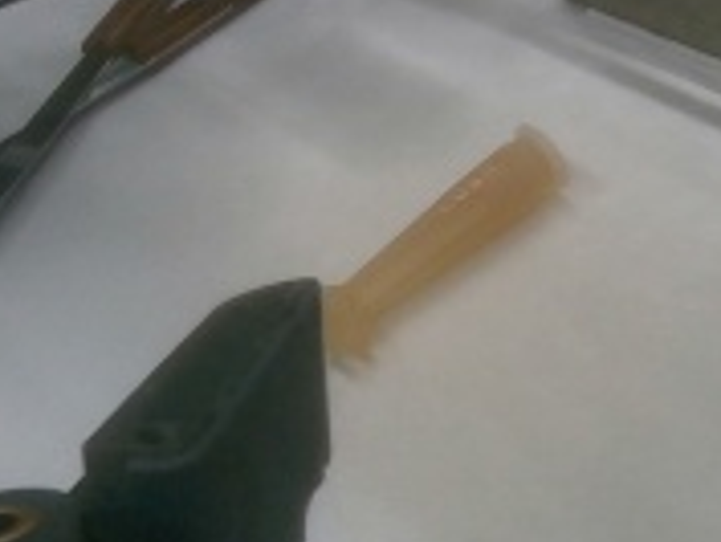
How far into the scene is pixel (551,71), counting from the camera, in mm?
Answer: 281 millimetres.
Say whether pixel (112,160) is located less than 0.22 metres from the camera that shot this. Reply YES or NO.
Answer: NO.
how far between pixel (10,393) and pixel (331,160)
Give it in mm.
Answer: 109 millimetres.
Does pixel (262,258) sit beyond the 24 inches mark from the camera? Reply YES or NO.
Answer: NO.
